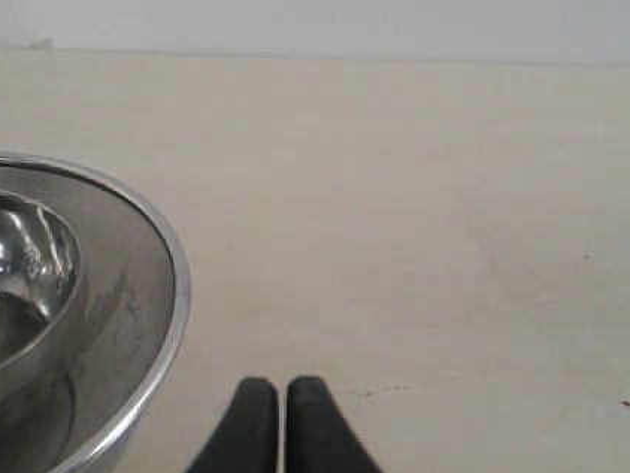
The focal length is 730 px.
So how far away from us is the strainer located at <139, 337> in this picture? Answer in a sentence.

Measured from the camera, the strainer located at <139, 337> is 0.295 m away.

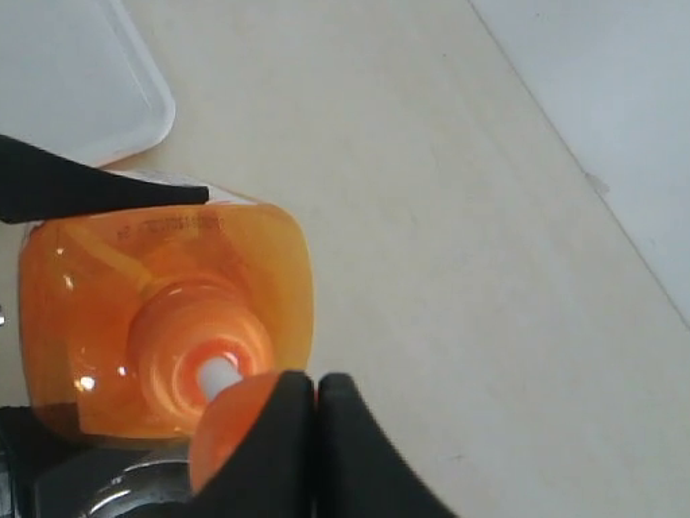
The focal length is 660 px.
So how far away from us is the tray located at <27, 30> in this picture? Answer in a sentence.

Measured from the camera, the tray located at <27, 30> is 0.396 m away.

